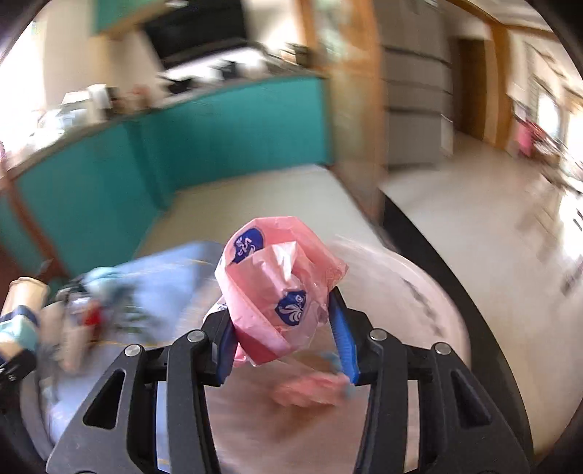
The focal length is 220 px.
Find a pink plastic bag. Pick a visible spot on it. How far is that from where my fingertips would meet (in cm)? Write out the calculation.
Where the fingertips would meet: at (290, 298), depth ≈ 12.9 cm
Pink plastic bag: at (276, 274), depth ≈ 9.4 cm
Forward = object depth - fingertip depth = 9.4 - 12.9 = -3.5 cm
Right of the fingertips ≈ -0.6 cm
Down from the fingertips ≈ -2.1 cm
Distance = √(forward² + right² + down²) = √((-3.5)² + (-0.6)² + (-2.1)²) = 4.1 cm
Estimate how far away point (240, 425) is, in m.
0.160
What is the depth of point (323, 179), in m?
1.593
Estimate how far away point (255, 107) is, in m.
1.422
